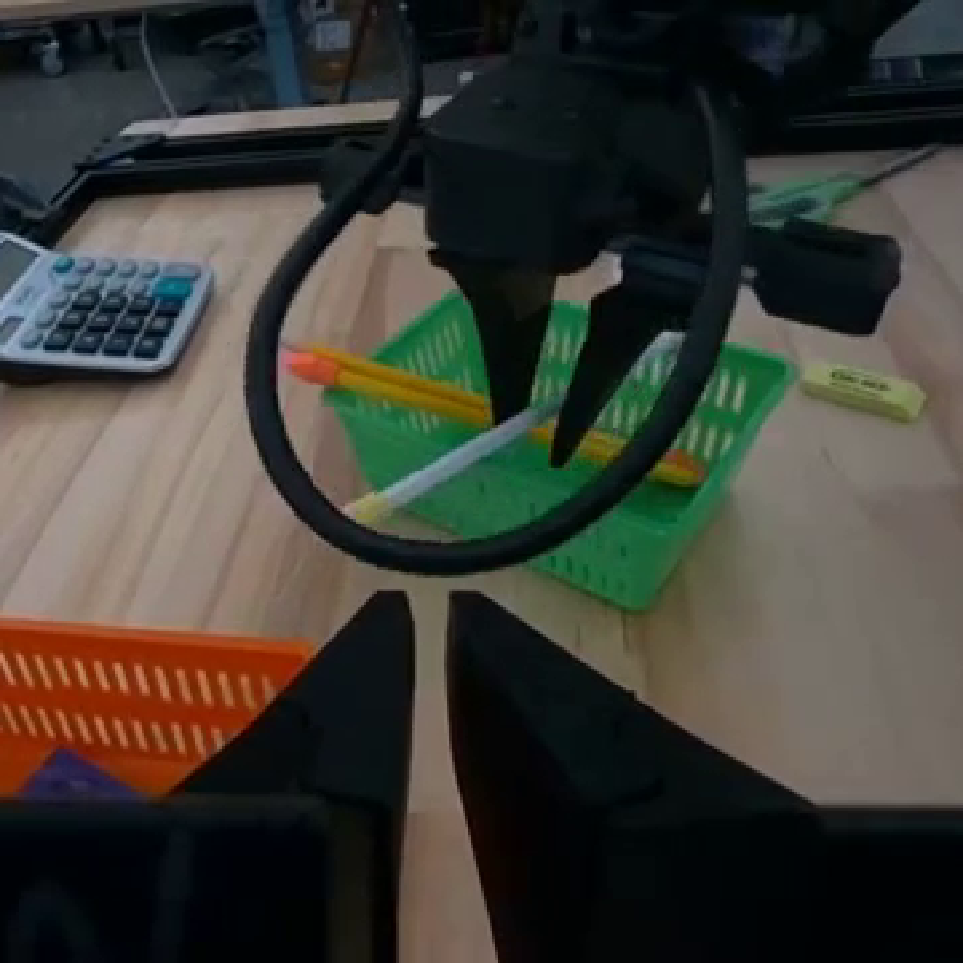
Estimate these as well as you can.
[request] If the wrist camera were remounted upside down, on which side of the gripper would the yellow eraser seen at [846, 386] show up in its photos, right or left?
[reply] Left.
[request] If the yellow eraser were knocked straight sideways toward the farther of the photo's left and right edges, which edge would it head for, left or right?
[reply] Left.
